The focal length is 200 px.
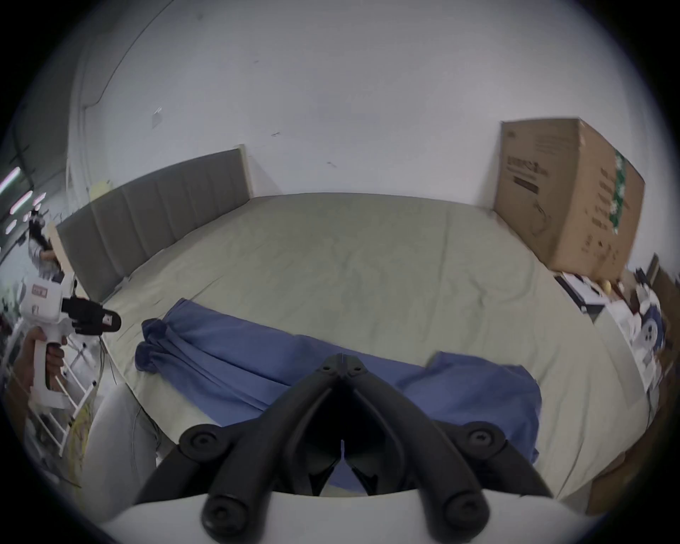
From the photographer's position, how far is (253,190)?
4.142 ft

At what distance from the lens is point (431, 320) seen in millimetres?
320

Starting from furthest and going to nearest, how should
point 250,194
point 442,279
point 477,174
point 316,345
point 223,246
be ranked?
point 250,194, point 477,174, point 223,246, point 442,279, point 316,345

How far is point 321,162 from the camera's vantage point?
1049 millimetres

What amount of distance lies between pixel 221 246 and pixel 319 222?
359 millimetres

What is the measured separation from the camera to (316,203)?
3.107 feet

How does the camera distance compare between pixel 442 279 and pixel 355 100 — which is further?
pixel 355 100

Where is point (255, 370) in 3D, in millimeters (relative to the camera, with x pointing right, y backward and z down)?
(-115, -239, 133)

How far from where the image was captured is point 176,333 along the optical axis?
0.29 m

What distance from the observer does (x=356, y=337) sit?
0.30 meters

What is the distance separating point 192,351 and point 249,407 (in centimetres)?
14.9

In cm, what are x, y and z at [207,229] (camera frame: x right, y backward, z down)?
(-61.1, -79.4, -19.8)

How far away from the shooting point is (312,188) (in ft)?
3.79

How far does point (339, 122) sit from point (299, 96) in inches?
11.57

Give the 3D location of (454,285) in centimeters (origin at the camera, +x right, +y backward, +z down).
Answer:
(24.8, -38.9, 2.8)

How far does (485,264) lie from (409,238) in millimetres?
235

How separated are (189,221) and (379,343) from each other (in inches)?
40.24

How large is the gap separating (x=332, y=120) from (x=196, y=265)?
0.96m

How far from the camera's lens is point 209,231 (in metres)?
0.77

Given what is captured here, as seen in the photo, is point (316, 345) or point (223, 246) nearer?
point (316, 345)

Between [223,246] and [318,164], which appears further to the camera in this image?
[318,164]

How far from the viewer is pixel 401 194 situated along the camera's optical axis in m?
1.03

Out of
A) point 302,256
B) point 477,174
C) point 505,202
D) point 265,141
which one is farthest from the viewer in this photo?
point 265,141
